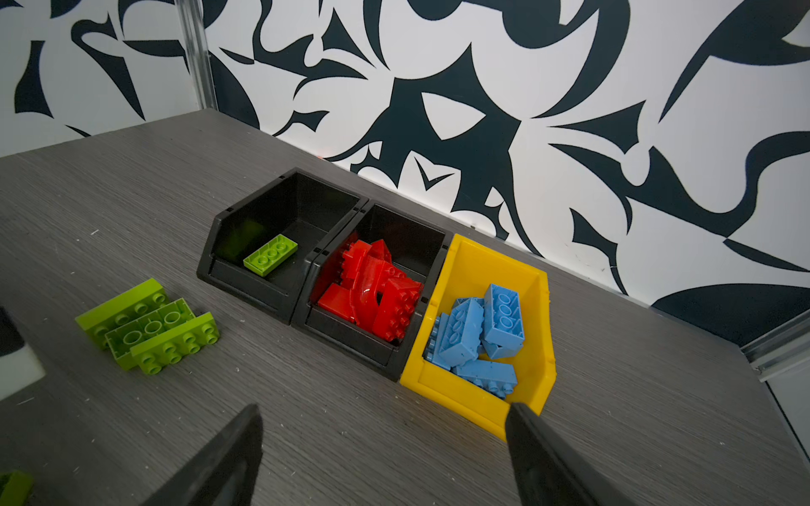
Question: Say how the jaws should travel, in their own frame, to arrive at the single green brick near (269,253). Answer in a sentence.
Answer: The fingertips will meet the single green brick near (269,253) after a gripper-frame move of 0.162m to the left, 0.076m down and 0.267m forward.

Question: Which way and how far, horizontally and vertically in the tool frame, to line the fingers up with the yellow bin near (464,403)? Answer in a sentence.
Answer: In the gripper's frame, pointing the fingers straight at the yellow bin near (464,403) calls for a shift of 0.063m to the right and 0.136m down.

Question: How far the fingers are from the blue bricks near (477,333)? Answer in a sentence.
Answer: The blue bricks near (477,333) sit 0.198m from the gripper's fingertips.

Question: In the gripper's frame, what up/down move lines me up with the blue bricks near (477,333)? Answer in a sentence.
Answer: The up/down move of the end effector in its own frame that lines it up with the blue bricks near (477,333) is 0.098m down.

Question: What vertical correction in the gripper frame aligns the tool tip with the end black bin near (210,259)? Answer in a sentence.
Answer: The gripper's vertical error to the end black bin near (210,259), expressed in its own frame, is 0.054m down.

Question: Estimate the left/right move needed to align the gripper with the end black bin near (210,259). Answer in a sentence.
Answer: Compared with the fingertips, the end black bin near (210,259) sits off to the side by 0.200m to the left.

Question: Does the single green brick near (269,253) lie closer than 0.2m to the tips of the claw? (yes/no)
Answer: no

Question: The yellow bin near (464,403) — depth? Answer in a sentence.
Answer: From the lens, the yellow bin near (464,403) is about 0.253m away.

